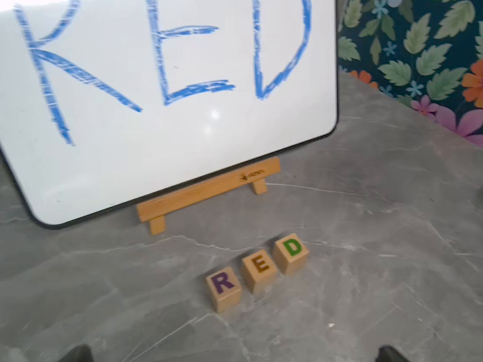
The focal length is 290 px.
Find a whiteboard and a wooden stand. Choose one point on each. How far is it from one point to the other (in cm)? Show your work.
Whiteboard: at (147, 56), depth ≈ 30.5 cm
Wooden stand: at (153, 210), depth ≈ 33.6 cm
Gap in the image plane ≈ 15.4 cm
Depth gap = 33.6 − 30.5 = 3.1 cm
Total distance = √(gap in the image plane² + depth gap²) = √(15.4² + 3.1²) = 15.7 cm
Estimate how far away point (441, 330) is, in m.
0.313
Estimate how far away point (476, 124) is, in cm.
56.4
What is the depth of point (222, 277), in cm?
30.7
